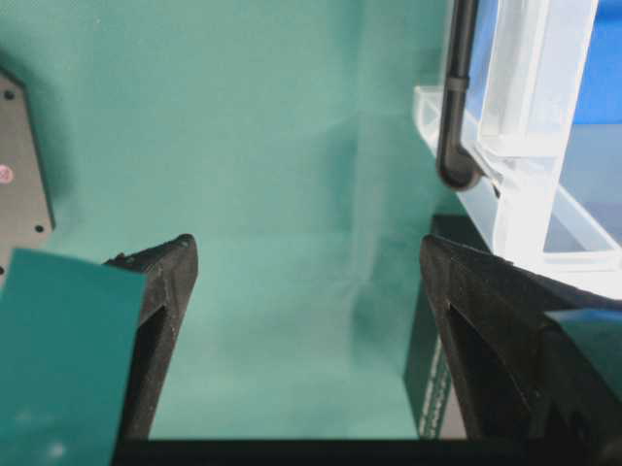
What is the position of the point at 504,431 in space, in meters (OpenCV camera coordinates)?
(0.040, 0.040, 0.122)

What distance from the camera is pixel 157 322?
0.144 metres

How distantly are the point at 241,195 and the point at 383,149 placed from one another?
9.0 cm

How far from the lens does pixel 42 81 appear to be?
337 mm

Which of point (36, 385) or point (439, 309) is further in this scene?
point (439, 309)

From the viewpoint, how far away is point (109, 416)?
81mm

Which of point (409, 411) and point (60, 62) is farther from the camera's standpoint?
point (409, 411)

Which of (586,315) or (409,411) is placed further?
(409,411)

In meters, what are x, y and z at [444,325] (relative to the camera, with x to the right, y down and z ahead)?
(0.033, 0.023, 0.143)

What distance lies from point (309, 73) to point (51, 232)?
17.5 cm

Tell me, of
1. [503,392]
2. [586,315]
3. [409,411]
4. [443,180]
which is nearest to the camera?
[586,315]

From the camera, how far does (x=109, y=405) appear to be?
81 millimetres

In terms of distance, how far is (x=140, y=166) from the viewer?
0.365 metres

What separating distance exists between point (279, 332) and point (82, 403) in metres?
0.357

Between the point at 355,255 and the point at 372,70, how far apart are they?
12.2 centimetres

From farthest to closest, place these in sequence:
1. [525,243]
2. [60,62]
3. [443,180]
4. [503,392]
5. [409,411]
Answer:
[409,411], [60,62], [443,180], [525,243], [503,392]

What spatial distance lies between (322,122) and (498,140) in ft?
0.548

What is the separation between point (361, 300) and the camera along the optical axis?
42.5 centimetres

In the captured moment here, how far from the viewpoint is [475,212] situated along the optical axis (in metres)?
0.267

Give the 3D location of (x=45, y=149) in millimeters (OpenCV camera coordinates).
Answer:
(-147, -45, 355)

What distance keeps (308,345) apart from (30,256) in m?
0.374

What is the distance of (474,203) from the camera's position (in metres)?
0.270

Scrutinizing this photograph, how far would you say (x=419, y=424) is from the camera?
16.46 inches
